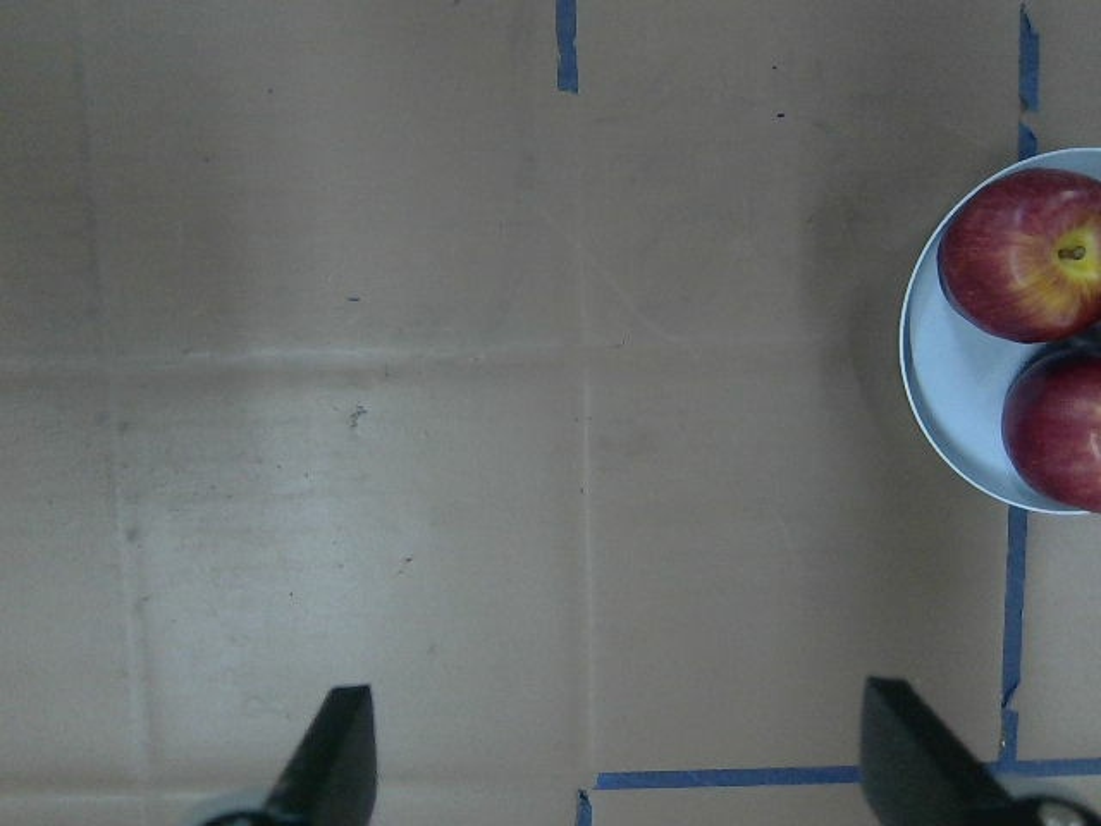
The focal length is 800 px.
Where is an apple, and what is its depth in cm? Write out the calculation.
Position in the image: (1019, 257)
Edges: (1019, 171), (1019, 341)
Size in the image = 341 - 171 = 170 px
Real size ≈ 7.6 cm
Distance = focal length * real size / size in the image = 800 * 7.6 / 170 = 35.8 cm
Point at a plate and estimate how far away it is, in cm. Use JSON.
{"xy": [960, 369], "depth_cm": 41.0}
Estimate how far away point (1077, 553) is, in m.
0.43
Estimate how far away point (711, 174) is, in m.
0.41
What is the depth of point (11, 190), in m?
0.41
